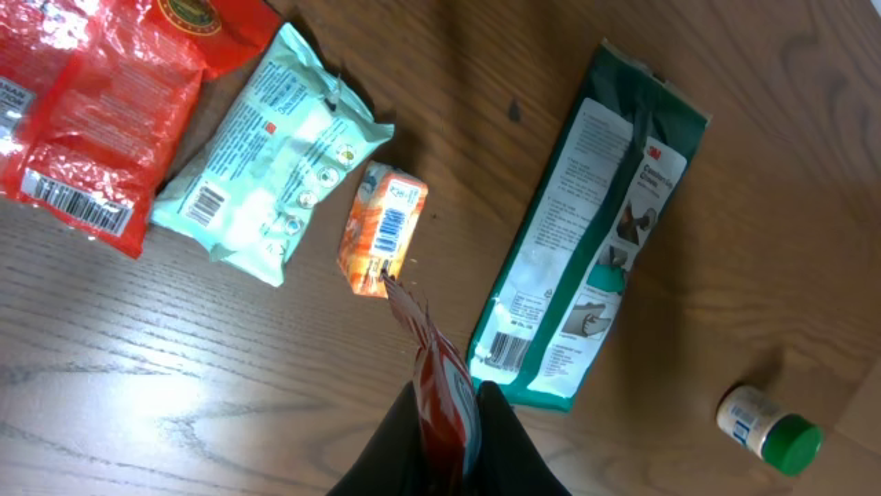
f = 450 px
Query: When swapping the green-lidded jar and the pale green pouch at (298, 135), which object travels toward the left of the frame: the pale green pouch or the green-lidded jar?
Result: the green-lidded jar
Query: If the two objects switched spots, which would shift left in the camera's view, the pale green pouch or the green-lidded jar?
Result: the green-lidded jar
